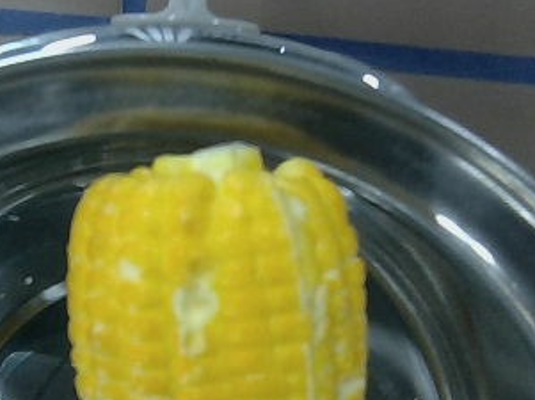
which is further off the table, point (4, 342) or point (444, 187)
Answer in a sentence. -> The one that's higher is point (444, 187).
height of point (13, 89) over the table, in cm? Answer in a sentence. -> Measured up from the table, point (13, 89) is at 13.4 centimeters.
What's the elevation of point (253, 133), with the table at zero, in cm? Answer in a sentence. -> Relative to the table, the height of point (253, 133) is 12.9 centimeters.
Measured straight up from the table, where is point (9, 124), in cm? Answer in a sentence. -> Measured up from the table, point (9, 124) is at 12.9 centimeters.
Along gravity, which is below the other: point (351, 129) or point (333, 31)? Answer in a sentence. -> Of point (351, 129) and point (333, 31), point (333, 31) is lower.
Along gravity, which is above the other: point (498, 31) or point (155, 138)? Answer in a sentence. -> The one that's higher is point (155, 138).
